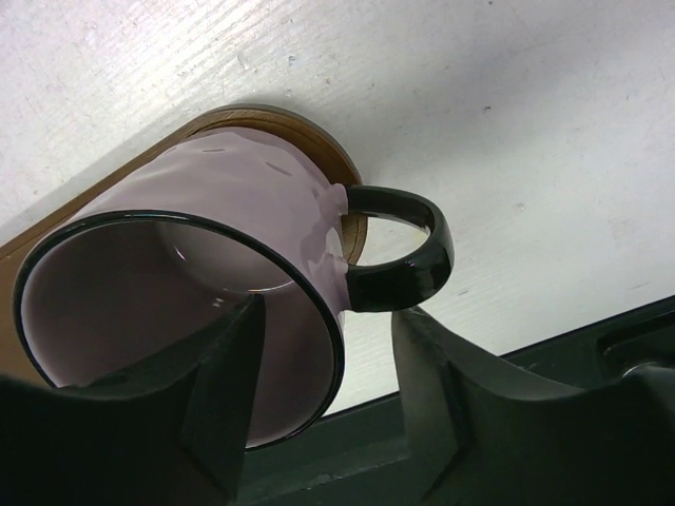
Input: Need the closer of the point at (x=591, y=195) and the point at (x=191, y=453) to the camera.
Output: the point at (x=191, y=453)
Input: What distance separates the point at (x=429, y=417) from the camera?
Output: approx. 3.8 inches
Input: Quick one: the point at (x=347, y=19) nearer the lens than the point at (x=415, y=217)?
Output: no
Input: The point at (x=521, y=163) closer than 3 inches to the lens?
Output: no
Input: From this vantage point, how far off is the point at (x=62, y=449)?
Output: approx. 1.8 inches
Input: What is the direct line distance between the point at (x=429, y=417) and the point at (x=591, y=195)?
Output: approx. 6.4 inches
